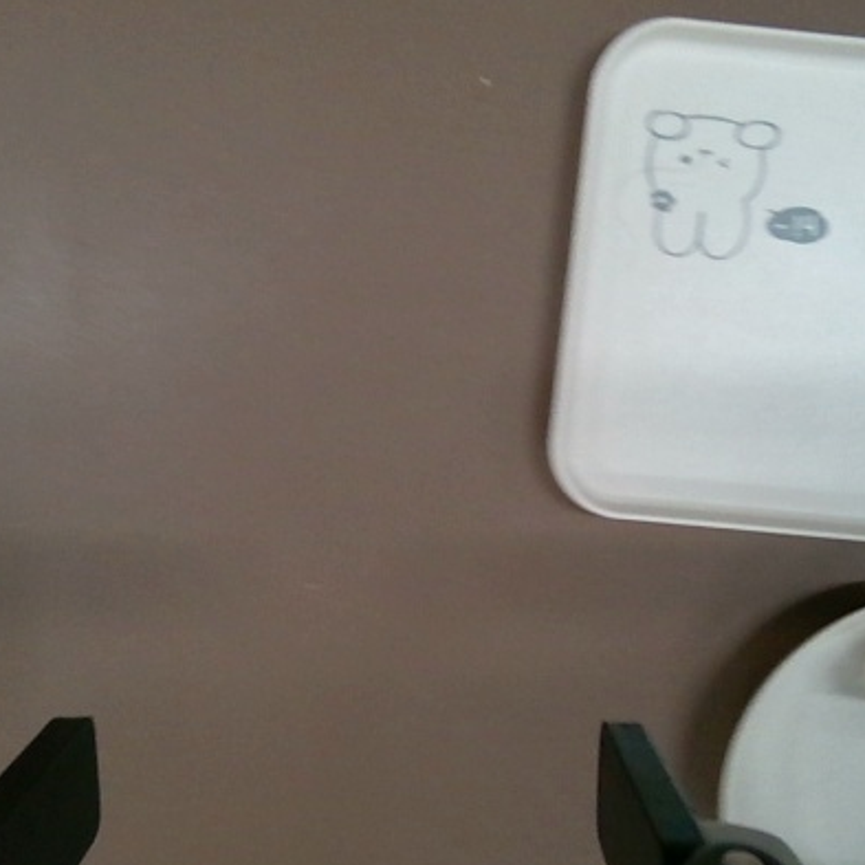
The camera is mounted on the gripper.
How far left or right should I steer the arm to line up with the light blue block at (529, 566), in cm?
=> no light blue block in view
